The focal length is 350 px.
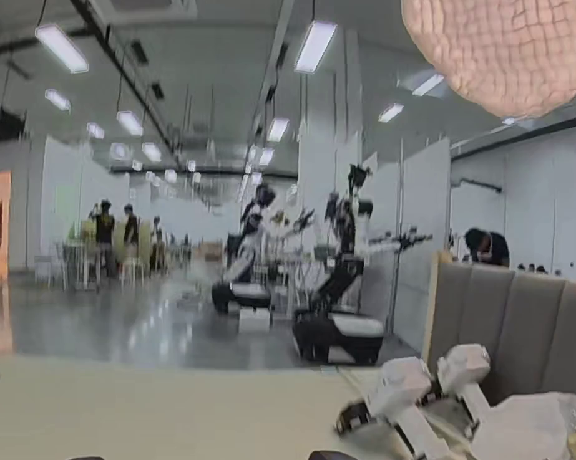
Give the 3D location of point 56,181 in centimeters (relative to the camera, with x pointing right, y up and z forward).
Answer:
(-448.8, 117.7, 603.2)

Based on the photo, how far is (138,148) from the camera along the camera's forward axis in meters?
7.16

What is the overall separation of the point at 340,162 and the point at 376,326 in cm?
410.6

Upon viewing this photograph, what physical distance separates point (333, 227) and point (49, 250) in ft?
18.77

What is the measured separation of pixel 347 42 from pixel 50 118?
6152 mm

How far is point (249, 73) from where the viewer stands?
6884mm

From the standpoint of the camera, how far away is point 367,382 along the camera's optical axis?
0.95m

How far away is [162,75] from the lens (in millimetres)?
6806

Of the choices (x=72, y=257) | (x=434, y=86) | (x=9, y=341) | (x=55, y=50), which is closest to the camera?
(x=9, y=341)

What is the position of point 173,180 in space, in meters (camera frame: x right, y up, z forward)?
(-2.323, 1.081, 7.085)

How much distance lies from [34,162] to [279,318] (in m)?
5.79

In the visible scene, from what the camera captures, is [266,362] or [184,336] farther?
[184,336]

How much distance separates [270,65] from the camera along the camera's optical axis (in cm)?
619.5

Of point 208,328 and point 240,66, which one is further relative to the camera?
point 240,66

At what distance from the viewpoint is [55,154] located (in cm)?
605.4

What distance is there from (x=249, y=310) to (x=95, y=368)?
2779 millimetres

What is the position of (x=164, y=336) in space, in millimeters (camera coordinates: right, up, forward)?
(-1114, -954, 2972)

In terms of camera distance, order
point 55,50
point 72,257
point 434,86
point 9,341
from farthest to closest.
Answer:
point 434,86 → point 72,257 → point 55,50 → point 9,341

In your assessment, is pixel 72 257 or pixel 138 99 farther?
pixel 138 99

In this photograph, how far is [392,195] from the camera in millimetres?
3747

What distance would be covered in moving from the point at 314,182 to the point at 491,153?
4.83 metres

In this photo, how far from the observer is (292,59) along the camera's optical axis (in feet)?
21.13

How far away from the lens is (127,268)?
6078 mm
